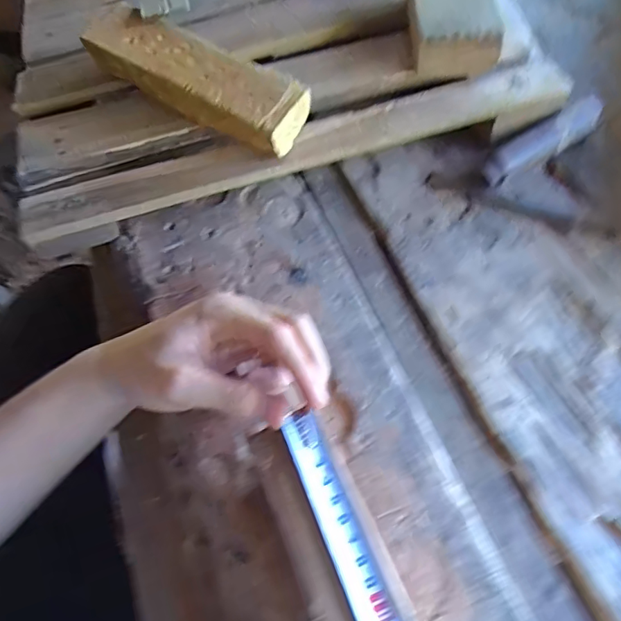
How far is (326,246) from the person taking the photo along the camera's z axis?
0.42 meters

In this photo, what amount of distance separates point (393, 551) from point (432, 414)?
0.293ft

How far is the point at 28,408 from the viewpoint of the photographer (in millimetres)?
335

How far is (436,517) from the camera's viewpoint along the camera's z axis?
310 millimetres

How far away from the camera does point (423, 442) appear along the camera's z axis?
0.34 metres

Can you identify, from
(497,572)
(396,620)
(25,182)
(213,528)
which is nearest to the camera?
(396,620)

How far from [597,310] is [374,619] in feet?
0.87

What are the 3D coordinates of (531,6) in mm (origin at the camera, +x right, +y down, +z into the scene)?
(251, -344, 552)

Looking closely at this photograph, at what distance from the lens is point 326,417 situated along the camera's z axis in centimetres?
34.7

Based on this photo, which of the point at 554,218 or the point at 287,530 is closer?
the point at 287,530

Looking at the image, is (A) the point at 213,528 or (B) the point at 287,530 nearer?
(B) the point at 287,530

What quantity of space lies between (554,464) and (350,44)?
0.41 metres

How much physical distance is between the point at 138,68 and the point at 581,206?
0.39 metres

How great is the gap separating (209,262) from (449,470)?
0.797ft

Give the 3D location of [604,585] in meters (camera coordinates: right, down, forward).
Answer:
(0.163, 0.153, 0.285)

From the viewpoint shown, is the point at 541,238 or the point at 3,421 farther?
the point at 541,238

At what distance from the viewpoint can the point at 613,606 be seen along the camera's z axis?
0.28m

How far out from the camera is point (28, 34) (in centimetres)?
60.2

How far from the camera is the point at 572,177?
1.401 feet

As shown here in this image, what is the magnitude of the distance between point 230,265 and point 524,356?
237 millimetres

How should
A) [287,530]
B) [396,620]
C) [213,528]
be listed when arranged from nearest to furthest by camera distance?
[396,620] < [287,530] < [213,528]

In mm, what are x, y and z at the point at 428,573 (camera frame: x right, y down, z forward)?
(68, 150, 296)

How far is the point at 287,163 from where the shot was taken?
41.6 cm
